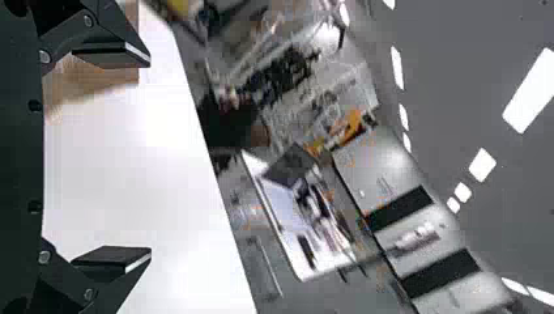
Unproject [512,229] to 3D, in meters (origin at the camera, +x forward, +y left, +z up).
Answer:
(4.677, -3.847, -1.229)

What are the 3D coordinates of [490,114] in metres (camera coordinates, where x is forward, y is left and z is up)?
(3.379, -2.512, 0.496)

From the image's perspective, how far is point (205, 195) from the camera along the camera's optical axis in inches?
23.92

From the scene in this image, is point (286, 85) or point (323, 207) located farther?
point (286, 85)

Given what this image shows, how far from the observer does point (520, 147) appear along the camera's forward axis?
3.217m

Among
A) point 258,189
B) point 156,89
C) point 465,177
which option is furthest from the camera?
point 465,177

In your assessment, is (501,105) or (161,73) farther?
(501,105)

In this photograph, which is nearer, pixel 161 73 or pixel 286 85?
pixel 161 73

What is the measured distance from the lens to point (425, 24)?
3.536 m

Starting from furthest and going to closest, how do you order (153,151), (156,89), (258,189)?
(258,189) > (156,89) > (153,151)

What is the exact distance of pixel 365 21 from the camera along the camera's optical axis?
5.404 metres

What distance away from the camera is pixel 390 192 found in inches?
383.01

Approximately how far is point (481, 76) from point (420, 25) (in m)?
1.064

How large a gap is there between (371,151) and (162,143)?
9.769 m

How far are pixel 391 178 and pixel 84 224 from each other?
10207 millimetres

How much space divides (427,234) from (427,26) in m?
7.520

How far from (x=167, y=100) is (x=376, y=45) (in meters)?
5.681

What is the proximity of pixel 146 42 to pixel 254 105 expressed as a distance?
79.2 centimetres

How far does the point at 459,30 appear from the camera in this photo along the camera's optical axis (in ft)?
9.847

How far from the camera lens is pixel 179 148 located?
625mm

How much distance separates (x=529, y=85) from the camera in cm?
246.7

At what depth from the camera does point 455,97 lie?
3.926 meters

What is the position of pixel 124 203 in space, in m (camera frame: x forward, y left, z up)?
(0.414, 0.230, -0.070)
